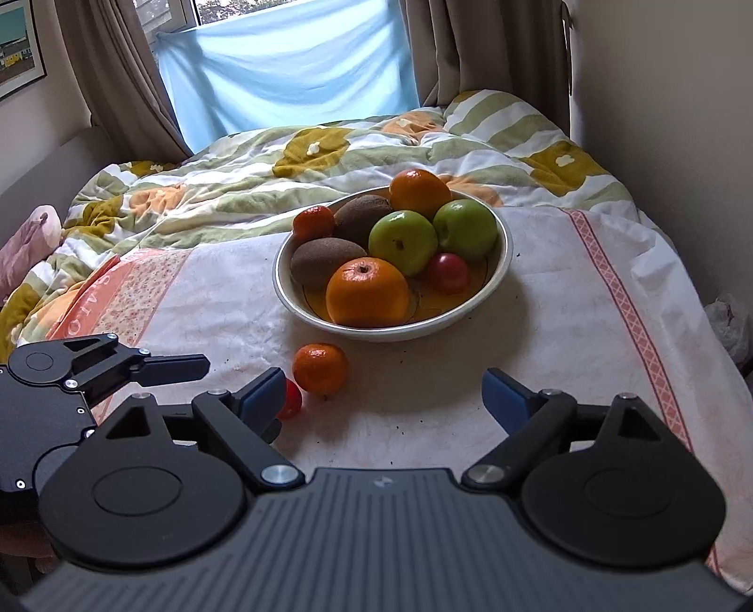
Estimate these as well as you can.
(1) From this photo, how wide is the small red fruit near column 448, row 273?
[A] 10.1 cm [B] 3.5 cm [C] 5.9 cm
Solution: [B]
(2) What's the mandarin near column 367, row 294's width?
[A] 3.4 cm [B] 5.8 cm
Solution: [B]
(3) Which is closer: the mandarin near column 367, row 294, the striped quilt near column 254, row 196?
[A] the mandarin [B] the striped quilt
Solution: [A]
(4) So how far away from us is the small red fruit near column 448, row 273 in this picture?
[A] 26.0 cm [B] 54.0 cm
Solution: [A]
